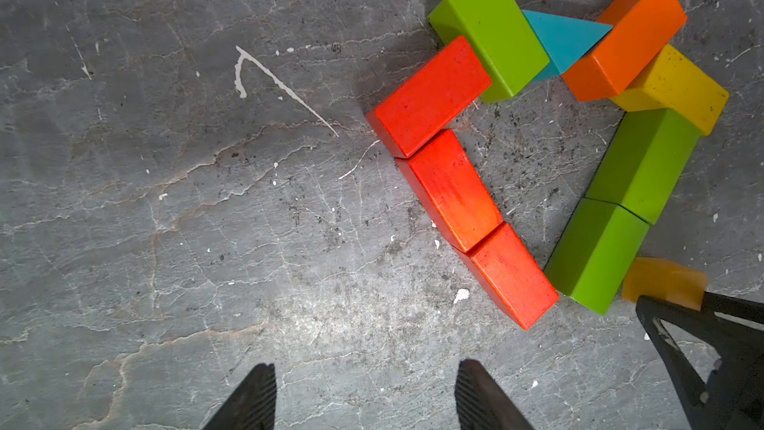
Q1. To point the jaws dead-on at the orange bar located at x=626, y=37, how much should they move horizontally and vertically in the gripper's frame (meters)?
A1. You'd move 0.144 m right and 0.081 m up.

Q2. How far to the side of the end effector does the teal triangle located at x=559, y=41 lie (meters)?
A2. 0.103 m right.

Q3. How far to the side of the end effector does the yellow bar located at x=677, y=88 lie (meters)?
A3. 0.183 m right.

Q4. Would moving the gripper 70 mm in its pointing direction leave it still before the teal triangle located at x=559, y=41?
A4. yes

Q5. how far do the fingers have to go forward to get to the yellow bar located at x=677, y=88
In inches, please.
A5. Roughly 5.5 in ahead of the tips.

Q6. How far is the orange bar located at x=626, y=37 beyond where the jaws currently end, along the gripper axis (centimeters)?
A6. I'd say 13.9 cm.

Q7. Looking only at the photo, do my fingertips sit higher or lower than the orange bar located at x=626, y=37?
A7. In the photo, the fingertips appear lower than the orange bar located at x=626, y=37.

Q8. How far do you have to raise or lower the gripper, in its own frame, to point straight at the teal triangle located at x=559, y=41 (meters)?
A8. Shift 0.079 m up.

